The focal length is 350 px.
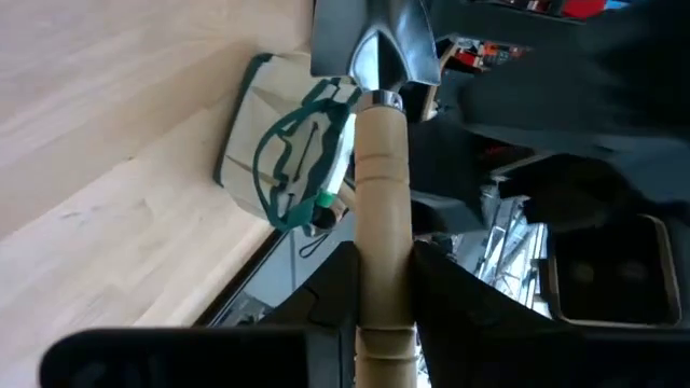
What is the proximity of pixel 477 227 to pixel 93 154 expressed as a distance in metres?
0.28

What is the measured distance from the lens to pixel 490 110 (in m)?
0.08

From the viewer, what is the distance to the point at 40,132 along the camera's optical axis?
9.04 inches

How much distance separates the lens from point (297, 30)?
1.463ft

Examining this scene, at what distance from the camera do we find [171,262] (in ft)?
1.33

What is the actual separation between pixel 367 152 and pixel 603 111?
0.193 feet

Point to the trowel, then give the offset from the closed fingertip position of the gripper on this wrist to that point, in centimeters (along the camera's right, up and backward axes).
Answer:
[384,205], offset (0.0, 1.6, 1.1)

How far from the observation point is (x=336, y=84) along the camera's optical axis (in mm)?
353

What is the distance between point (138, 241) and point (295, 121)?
7.80 inches

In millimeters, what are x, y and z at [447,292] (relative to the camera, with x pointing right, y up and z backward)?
(21, -20, -72)

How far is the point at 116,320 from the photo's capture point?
36.2 centimetres

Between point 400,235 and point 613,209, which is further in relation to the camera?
point 613,209

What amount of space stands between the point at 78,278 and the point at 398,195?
328mm

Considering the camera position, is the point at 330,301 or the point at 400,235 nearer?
the point at 330,301

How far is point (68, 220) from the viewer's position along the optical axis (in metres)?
0.27

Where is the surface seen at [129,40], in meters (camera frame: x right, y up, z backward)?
(-0.162, 0.117, -0.258)

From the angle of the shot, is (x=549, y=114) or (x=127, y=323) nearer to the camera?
(x=549, y=114)

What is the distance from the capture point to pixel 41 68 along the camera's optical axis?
0.709ft
